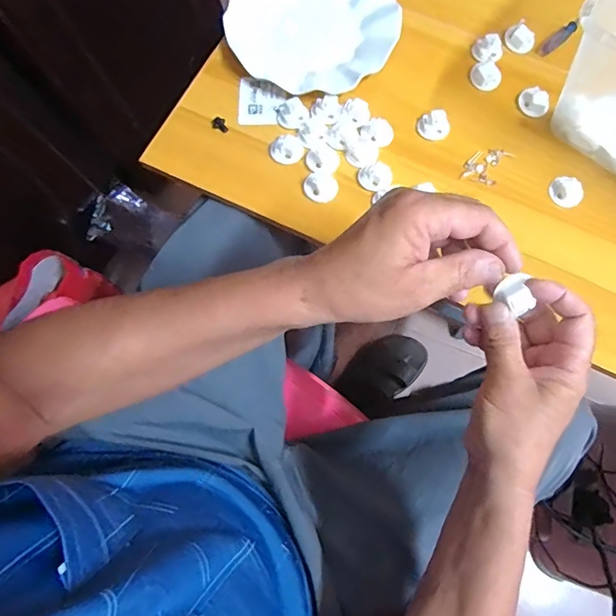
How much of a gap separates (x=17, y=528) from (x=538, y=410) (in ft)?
0.99

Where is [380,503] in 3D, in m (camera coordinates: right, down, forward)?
(0.074, 0.194, 0.470)

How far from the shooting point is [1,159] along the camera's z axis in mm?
777

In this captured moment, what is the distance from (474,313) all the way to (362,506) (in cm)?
25.6

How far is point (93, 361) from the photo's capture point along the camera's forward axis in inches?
12.55

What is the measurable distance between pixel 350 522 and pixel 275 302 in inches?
11.60

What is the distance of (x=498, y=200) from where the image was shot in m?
0.47

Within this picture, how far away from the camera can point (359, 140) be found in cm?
48.4

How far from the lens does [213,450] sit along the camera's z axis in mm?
485

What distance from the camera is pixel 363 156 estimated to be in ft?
1.58

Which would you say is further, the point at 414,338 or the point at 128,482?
the point at 414,338

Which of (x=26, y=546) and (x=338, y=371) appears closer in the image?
(x=26, y=546)

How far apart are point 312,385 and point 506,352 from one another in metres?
0.36

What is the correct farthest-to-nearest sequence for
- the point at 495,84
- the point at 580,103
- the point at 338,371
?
the point at 338,371
the point at 495,84
the point at 580,103

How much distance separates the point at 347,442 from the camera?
52.7 centimetres

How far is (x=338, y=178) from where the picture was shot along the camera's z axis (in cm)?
47.7

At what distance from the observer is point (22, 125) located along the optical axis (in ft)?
2.49

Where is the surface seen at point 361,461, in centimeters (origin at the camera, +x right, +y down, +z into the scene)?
(5.9, 16.4, 50.7)

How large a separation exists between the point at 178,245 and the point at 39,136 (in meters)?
0.44

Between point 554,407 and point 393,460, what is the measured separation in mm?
224

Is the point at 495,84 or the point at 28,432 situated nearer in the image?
the point at 28,432

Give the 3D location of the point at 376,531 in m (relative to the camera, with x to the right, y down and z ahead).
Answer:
(0.068, 0.216, 0.457)

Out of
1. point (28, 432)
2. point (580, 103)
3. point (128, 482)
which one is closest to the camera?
point (28, 432)
